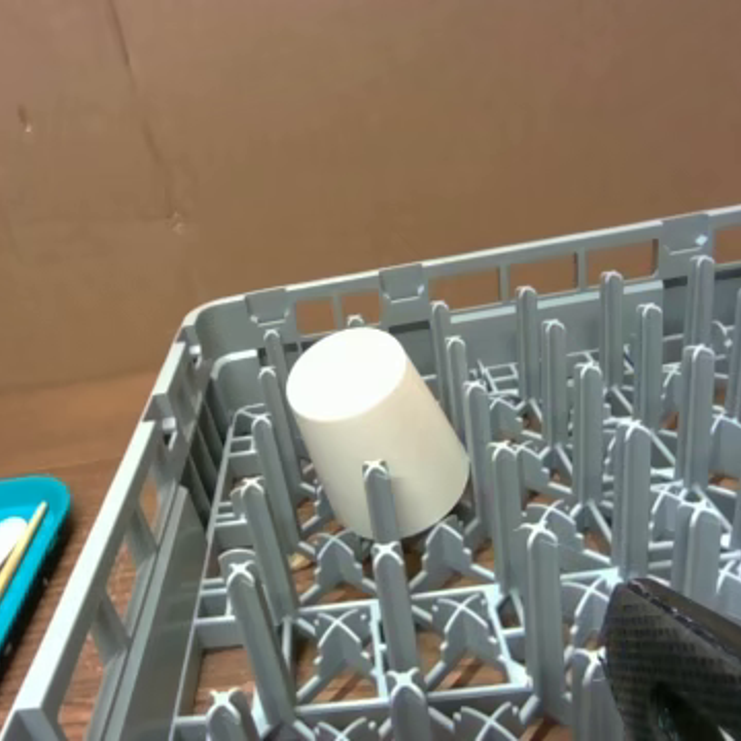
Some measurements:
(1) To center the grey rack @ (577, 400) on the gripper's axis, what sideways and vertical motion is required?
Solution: Right: 13.9 cm, down: 7.8 cm.
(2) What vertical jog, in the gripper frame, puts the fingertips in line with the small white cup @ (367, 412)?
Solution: Down: 6.5 cm.
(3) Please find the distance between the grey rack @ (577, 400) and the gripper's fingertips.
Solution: 27.0 cm.
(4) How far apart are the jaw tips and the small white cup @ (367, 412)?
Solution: 19.5 cm.
